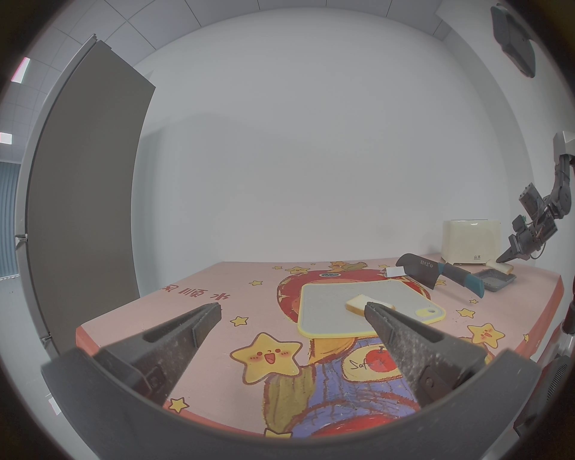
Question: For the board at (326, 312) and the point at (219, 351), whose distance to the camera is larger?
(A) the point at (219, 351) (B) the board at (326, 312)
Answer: B

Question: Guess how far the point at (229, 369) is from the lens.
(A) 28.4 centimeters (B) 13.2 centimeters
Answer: B

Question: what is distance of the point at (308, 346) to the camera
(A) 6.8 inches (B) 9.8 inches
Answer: A

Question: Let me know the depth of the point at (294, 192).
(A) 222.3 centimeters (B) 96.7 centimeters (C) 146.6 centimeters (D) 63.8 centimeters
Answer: D

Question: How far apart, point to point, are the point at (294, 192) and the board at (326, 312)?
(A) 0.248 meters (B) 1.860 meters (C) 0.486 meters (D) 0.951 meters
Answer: C

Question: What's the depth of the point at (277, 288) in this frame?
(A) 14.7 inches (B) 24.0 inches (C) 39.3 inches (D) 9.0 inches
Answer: A

